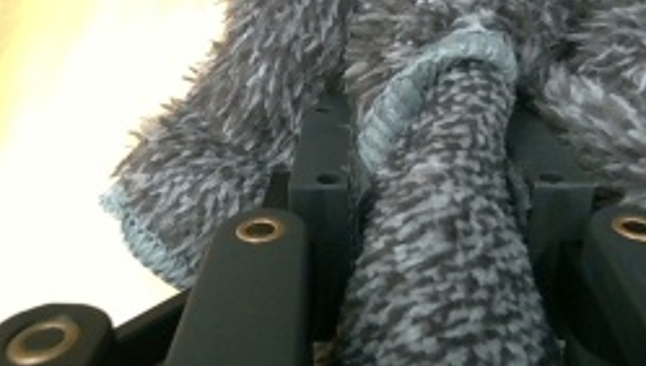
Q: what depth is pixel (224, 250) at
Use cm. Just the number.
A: 7.1
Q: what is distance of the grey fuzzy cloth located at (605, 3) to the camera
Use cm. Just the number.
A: 9.3
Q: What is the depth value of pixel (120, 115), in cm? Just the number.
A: 13.3
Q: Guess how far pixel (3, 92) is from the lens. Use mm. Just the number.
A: 141
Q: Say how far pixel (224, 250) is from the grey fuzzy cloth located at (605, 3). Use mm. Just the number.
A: 77
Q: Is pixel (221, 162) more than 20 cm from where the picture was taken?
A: nope
